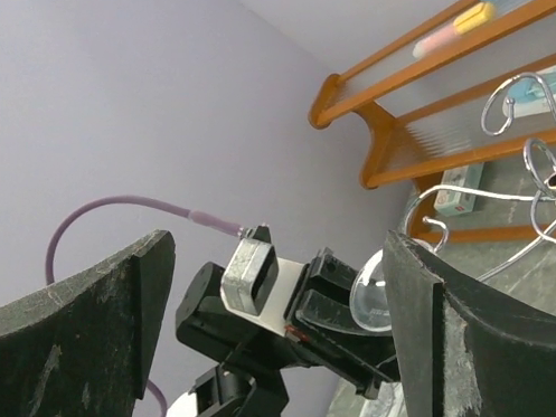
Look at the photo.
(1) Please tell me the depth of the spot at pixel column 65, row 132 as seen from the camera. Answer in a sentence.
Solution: The camera sees the spot at pixel column 65, row 132 at a depth of 30.4 in.
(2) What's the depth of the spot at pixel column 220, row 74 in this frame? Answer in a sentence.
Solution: The camera depth at the spot at pixel column 220, row 74 is 34.9 in.
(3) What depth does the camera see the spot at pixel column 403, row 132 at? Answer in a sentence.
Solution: The spot at pixel column 403, row 132 has a depth from the camera of 32.9 in.
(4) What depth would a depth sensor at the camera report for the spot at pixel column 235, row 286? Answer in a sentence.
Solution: The camera depth at the spot at pixel column 235, row 286 is 13.1 in.
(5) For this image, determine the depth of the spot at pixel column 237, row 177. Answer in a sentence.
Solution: The spot at pixel column 237, row 177 has a depth from the camera of 34.6 in.
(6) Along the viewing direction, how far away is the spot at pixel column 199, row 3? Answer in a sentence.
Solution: In this image, the depth of the spot at pixel column 199, row 3 is roughly 34.9 in.
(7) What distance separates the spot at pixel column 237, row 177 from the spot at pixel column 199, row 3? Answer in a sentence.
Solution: distance from the spot at pixel column 237, row 177 to the spot at pixel column 199, row 3 is roughly 13.0 in
